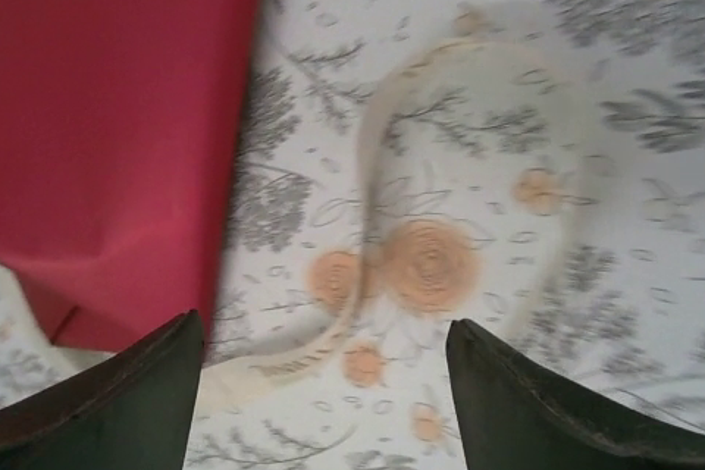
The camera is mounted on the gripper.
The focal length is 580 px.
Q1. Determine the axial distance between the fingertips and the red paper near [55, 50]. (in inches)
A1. 5.8 in

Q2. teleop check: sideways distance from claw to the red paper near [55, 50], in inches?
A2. left 4.7 in

